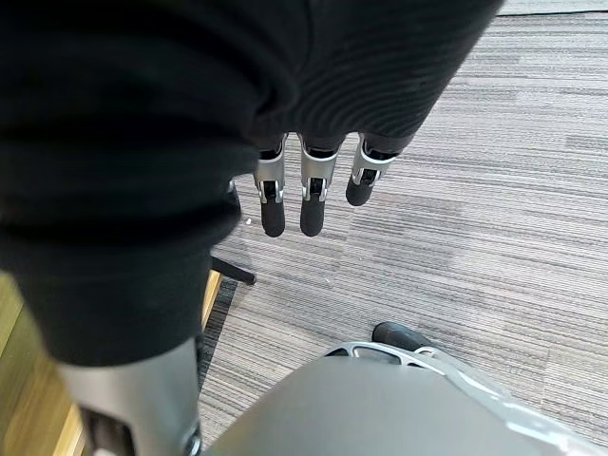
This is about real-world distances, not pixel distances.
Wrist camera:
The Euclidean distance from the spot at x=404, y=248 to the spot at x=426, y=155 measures 21.1cm.
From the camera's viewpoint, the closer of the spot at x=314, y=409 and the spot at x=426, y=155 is the spot at x=314, y=409.
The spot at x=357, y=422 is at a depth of 8.0cm.
